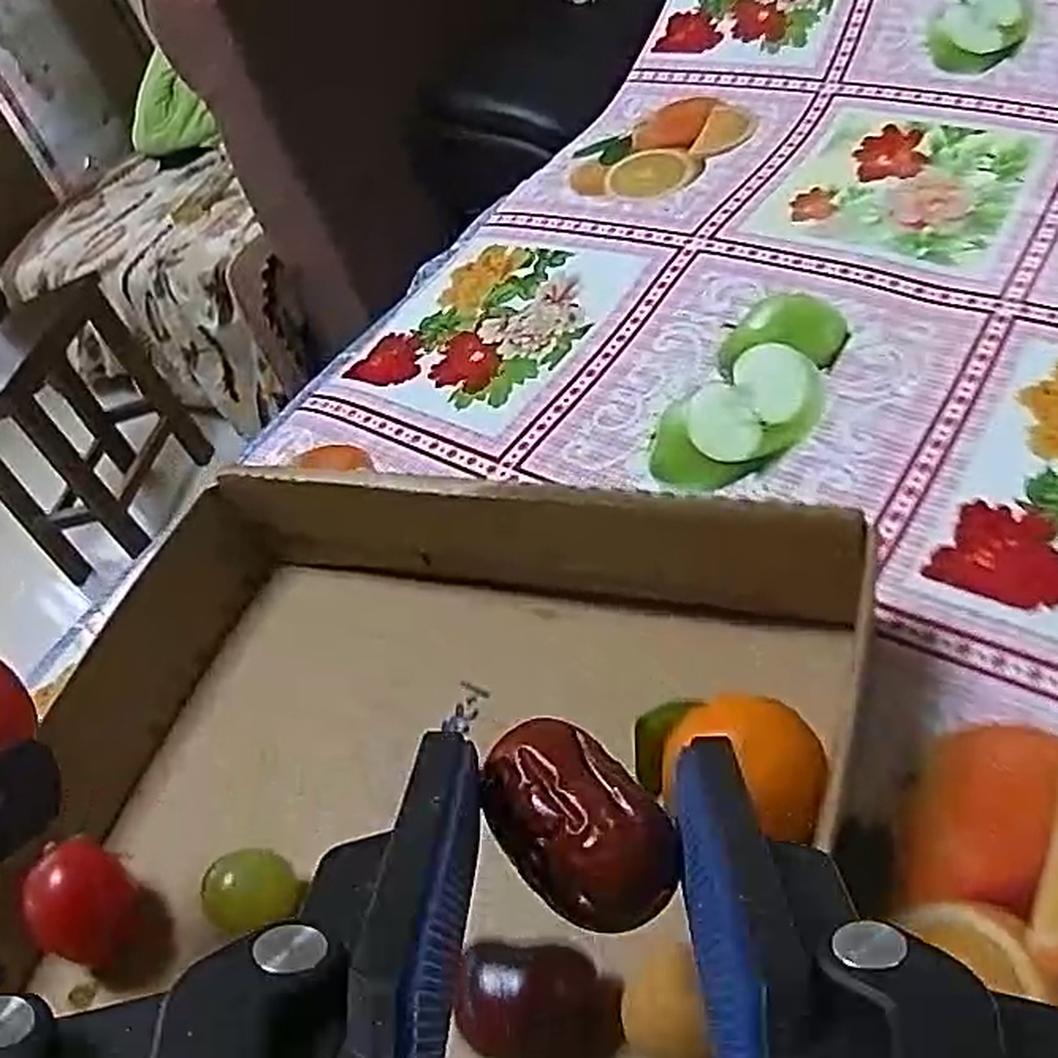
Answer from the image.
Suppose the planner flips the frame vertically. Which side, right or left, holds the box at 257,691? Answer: Left.
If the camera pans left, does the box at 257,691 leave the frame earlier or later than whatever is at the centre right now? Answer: Later.
